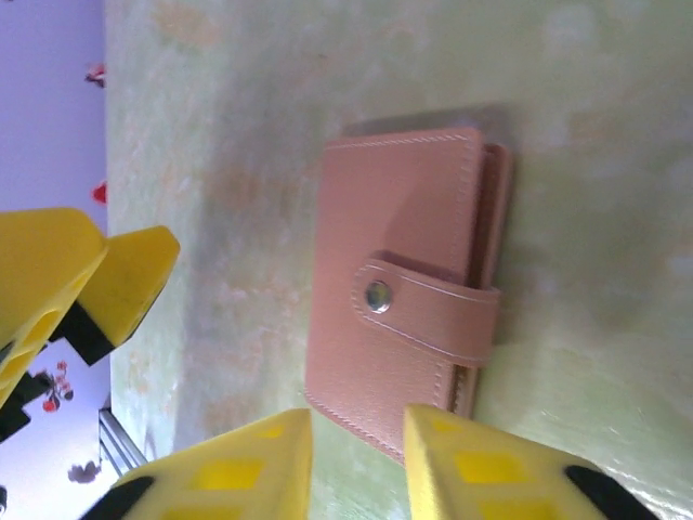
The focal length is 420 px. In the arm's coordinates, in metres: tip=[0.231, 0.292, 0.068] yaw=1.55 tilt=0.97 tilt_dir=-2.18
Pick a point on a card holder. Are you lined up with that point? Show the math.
Card holder: at (413, 203)
Spot straight below the gripper: (477, 388)
Gap right in the image ≈ -0.014 m
Gap up in the image ≈ 0.055 m
Image right, in the arm's axes = (cos(yaw), sin(yaw)) = (cos(1.55), sin(1.55)) = (0.021, 1.000)
Image up, in the arm's axes = (-sin(yaw), cos(yaw)) = (-1.000, 0.021)
Move = gap right × image right + gap up × image up = -0.014 × (0.021, 1.000) + 0.055 × (-1.000, 0.021) = (-0.055, -0.013) m
New position = tip + move = (0.231, 0.292) + (-0.055, -0.013) = (0.176, 0.279) m
Length of the move = √((-0.055)² + (-0.013)²) = 0.057 m
Lined up (within 0.02 m)? 0.057 ≥ 0.02, so no
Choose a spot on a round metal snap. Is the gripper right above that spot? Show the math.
Round metal snap: at (379, 295)
Spot straight below the gripper: (477, 388)
Gap right in the image ≈ -0.025 m
Gap up in the image ≈ 0.026 m
Image right, in the arm's axes = (cos(yaw), sin(yaw)) = (cos(1.55), sin(1.55)) = (0.021, 1.000)
Image up, in the arm's axes = (-sin(yaw), cos(yaw)) = (-1.000, 0.021)
Move = gap right × image right + gap up × image up = -0.025 × (0.021, 1.000) + 0.026 × (-1.000, 0.021) = (-0.027, -0.024) m
New position = tip + move = (0.231, 0.292) + (-0.027, -0.024) = (0.204, 0.268) m
Length of the move = √((-0.027)² + (-0.024)²) = 0.036 m
Lined up (within 0.02 m)? 0.036 ≥ 0.02, so no
